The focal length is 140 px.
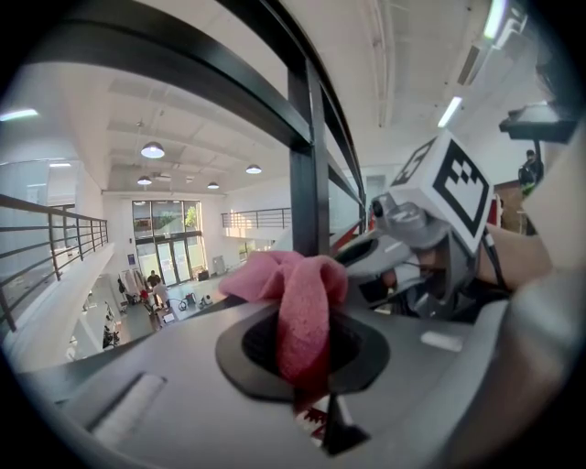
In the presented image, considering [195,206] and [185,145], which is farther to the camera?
[195,206]

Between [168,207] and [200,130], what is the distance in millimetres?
4271

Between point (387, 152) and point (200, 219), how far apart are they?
856.7 centimetres

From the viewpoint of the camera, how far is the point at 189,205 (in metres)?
6.016

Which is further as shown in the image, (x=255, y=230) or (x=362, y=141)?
(x=255, y=230)

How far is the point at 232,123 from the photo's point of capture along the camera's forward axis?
3138mm

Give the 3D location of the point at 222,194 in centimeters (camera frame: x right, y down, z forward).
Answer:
(-401.4, -190.4, 704.8)

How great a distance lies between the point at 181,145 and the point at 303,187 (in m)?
5.821

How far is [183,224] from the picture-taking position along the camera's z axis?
579.1cm

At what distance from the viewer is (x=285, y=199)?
5513mm

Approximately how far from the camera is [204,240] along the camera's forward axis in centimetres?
646.2

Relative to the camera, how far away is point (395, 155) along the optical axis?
341.7 cm

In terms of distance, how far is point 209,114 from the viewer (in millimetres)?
2590

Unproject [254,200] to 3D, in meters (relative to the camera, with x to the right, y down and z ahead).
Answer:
(-1.906, -1.337, 6.193)

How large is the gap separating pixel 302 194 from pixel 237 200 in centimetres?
725.6

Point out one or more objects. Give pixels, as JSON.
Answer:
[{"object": "cloth", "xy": [296, 298]}]

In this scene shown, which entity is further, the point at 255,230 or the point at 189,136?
the point at 255,230

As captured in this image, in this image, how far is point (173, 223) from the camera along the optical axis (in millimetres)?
5386
